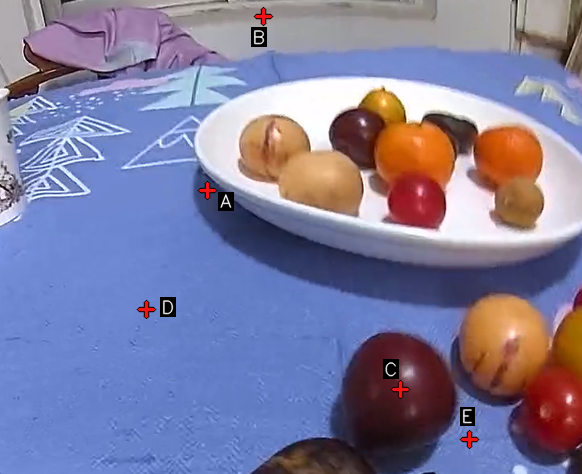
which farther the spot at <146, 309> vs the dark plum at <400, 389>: The spot at <146, 309>
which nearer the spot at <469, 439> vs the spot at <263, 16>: The spot at <469, 439>
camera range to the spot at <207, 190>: 314 mm
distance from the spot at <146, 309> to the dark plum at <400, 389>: 128 mm
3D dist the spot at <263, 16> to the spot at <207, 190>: 1183 mm
